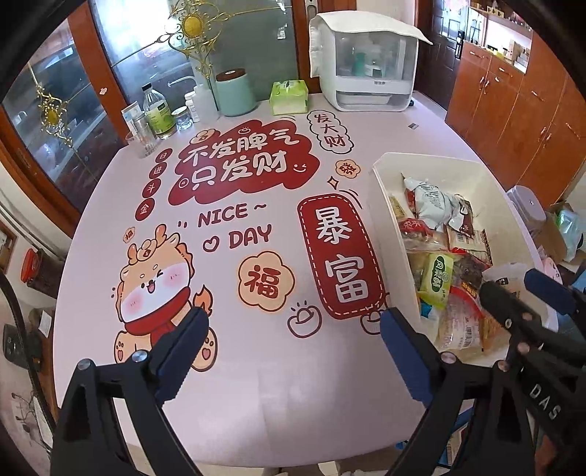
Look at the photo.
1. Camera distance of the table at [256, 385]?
roughly 242 millimetres
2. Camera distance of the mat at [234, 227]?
roughly 363 millimetres
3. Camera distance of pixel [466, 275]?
roughly 229 millimetres
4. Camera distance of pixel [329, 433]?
roughly 203 millimetres
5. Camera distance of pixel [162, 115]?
roughly 506 millimetres
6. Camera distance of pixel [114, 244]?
roughly 378 millimetres
